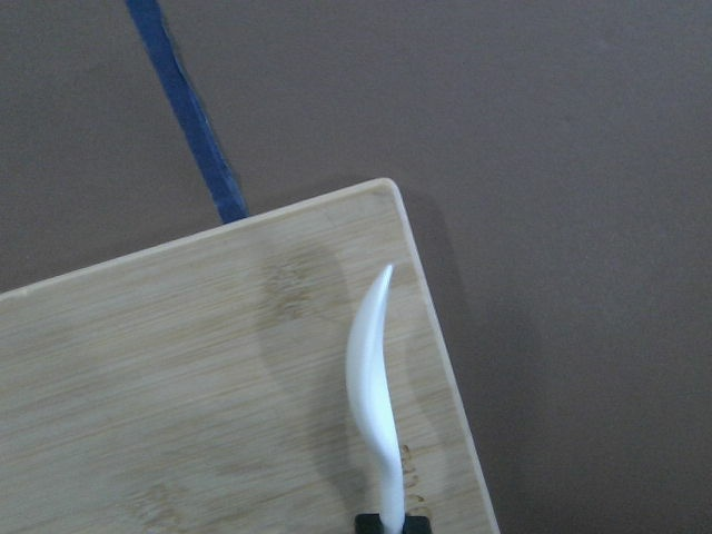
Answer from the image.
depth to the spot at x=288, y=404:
170 mm
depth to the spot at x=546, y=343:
190 mm
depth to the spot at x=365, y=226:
167 mm
